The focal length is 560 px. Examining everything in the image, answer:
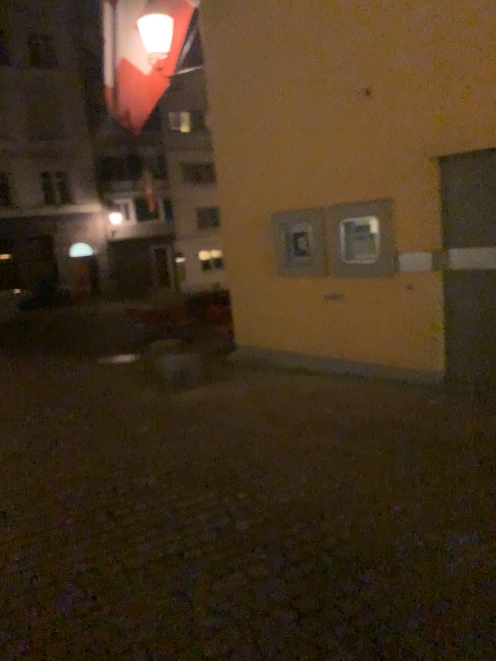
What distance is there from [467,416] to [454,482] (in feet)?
3.74

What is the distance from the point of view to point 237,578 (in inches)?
99.2

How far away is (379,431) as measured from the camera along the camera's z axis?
4.27 meters

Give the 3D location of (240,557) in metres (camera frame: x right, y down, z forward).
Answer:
(-0.03, 1.13, 2.68)

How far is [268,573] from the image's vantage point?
2.54 metres

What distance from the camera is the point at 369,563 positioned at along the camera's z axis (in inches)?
101

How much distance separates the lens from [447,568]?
247cm

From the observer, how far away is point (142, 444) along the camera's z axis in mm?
4422

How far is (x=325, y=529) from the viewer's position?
9.49 feet

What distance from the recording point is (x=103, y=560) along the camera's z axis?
2.76 metres

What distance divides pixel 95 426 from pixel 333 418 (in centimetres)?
210

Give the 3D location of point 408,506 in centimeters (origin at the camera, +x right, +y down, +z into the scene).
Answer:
(88, 100, 306)

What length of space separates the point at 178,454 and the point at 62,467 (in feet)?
2.79

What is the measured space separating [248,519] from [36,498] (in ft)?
4.81

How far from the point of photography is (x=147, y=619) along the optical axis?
229 centimetres

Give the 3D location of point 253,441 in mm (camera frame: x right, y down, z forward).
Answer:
(48, 909, 4289)
